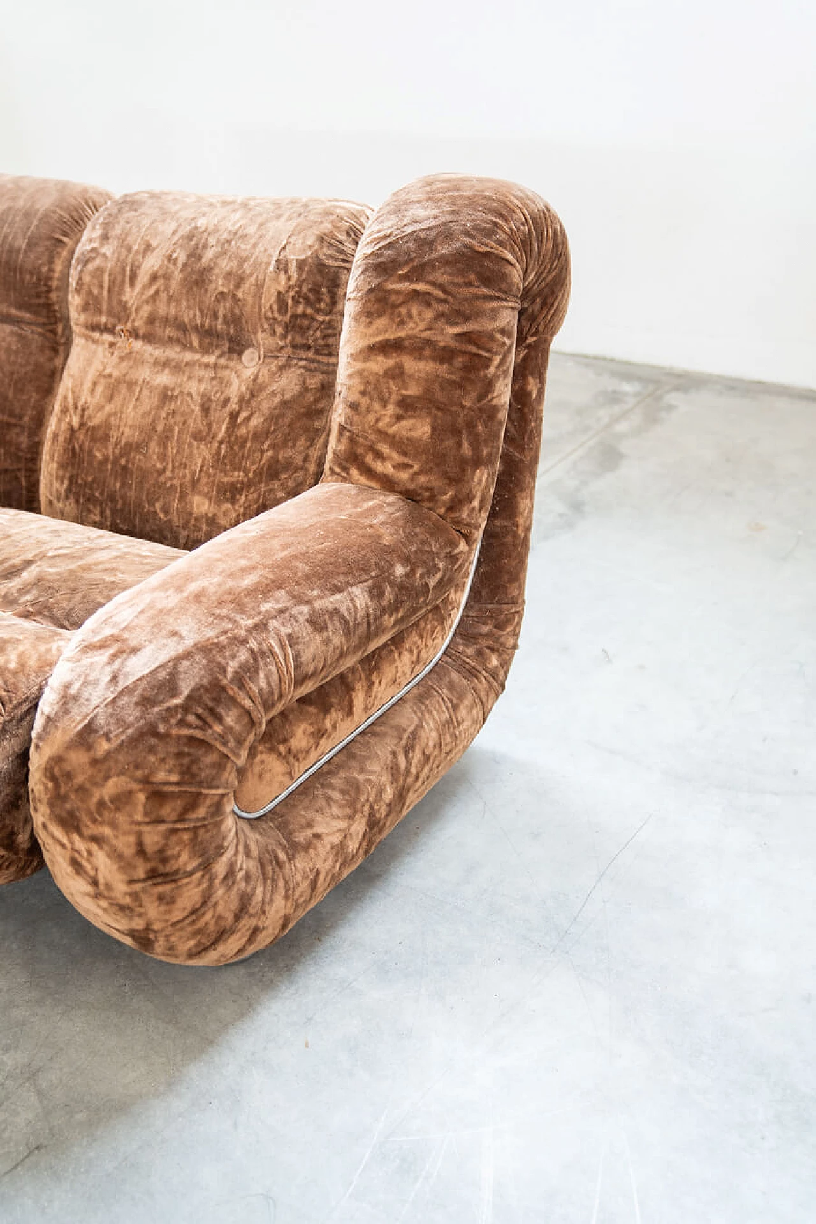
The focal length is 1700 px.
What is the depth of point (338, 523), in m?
2.589
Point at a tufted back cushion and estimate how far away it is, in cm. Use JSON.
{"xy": [197, 361], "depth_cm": 301.9}
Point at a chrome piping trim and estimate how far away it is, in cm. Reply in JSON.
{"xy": [372, 715], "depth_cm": 270.8}
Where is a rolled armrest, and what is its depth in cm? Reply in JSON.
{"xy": [214, 704], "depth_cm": 227.7}
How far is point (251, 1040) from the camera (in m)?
2.535
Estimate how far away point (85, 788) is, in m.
2.274
